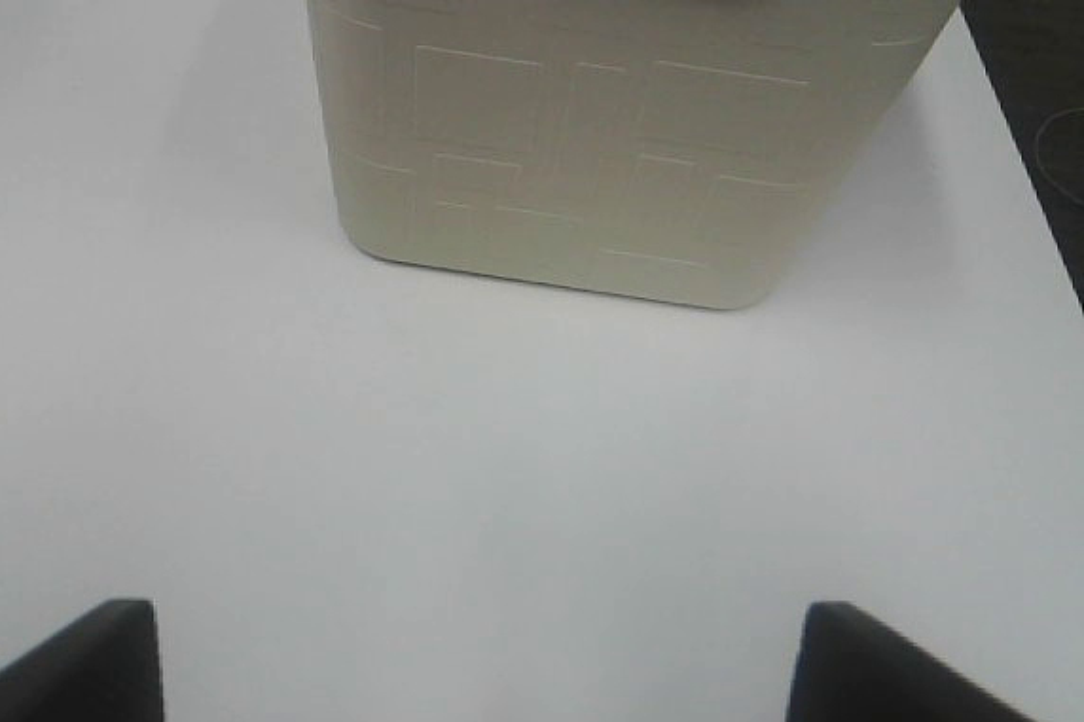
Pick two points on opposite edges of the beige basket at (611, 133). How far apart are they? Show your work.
Real size ≈ 21.3 cm
Edge pixels: (328, 155), (855, 155)
Size in pixels = 855 - 328 = 527 px
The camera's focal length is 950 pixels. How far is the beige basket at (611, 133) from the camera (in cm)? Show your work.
Depth = focal length * real size / size in pixels = 950 * 21.3 / 527 = 38.4 cm
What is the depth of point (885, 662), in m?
0.100
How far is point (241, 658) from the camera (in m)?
0.354
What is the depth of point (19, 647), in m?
0.349
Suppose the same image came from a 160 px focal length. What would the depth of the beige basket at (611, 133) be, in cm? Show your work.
Depth = focal length * real size / size in pixels = 160 * 21.3 / 527 = 6.5 cm
